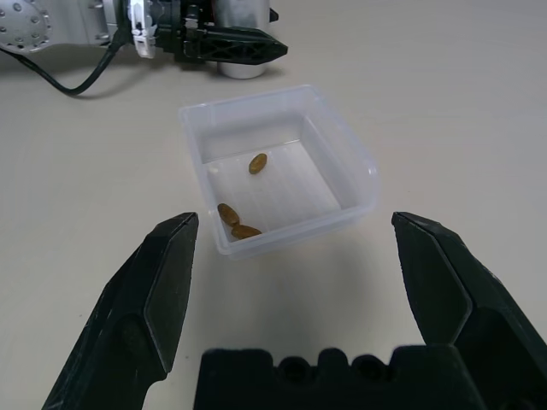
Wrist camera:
The box located at (279, 166) lies at roughly 26.0 cm from the camera.
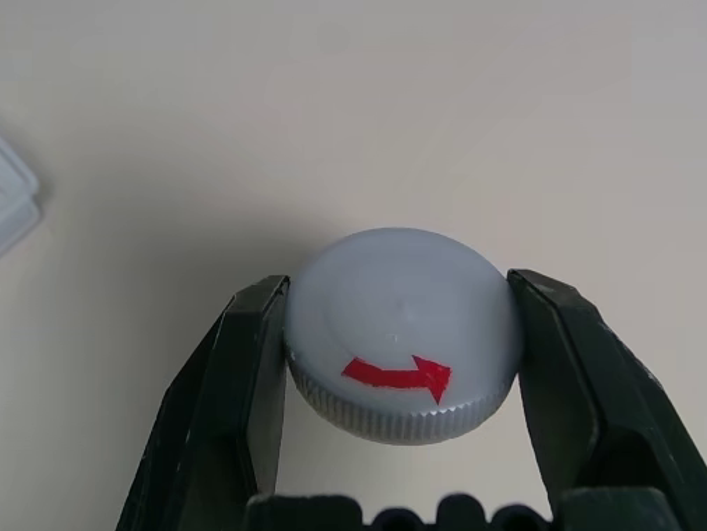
The point at (410, 397) lies at roughly 10.1 cm from the camera.
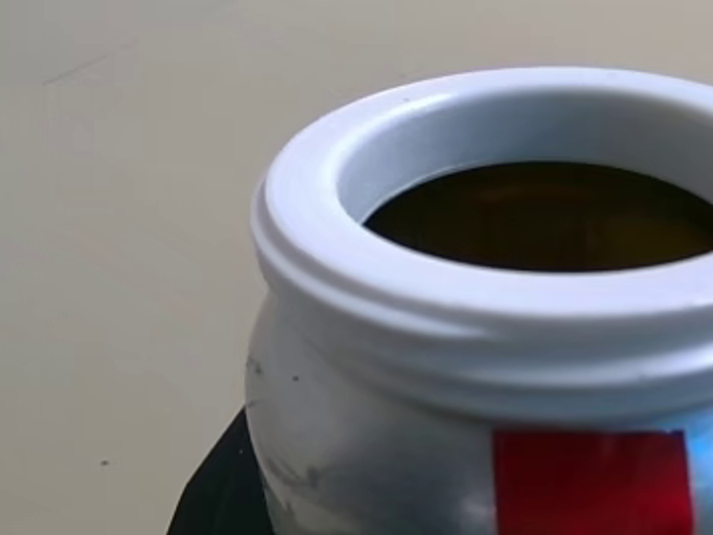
The point at (417, 295) lies at roughly 6.1 cm from the camera.
